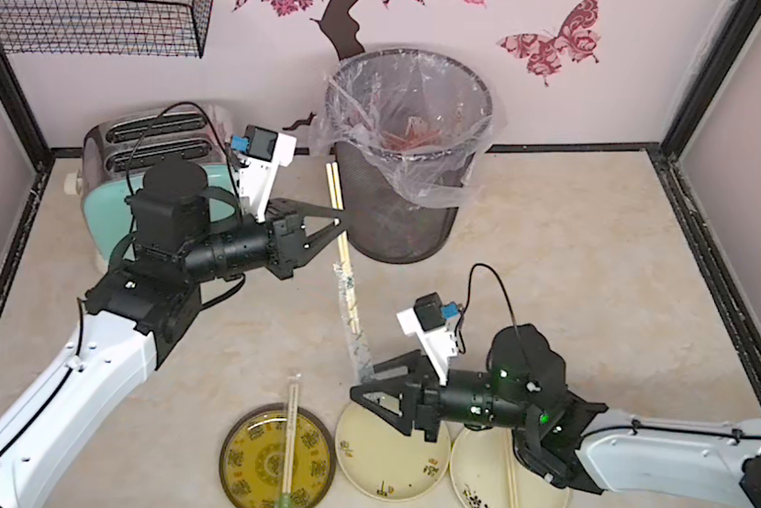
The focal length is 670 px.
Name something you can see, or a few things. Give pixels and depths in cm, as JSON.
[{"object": "black mesh trash bin", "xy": [408, 127], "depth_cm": 109.4}, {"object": "clear plastic bin liner", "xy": [422, 118], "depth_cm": 107.0}, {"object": "wrapped chopsticks on green plate", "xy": [292, 422], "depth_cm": 88.4}, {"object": "dark green yellow plate", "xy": [253, 449], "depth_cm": 88.3}]
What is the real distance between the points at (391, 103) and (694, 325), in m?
0.572
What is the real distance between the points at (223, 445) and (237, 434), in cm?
2.3
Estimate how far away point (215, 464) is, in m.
0.864
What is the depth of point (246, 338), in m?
0.980
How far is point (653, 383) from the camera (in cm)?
95.1
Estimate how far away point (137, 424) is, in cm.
93.0
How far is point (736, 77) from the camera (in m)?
1.113
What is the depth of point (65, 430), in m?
0.474
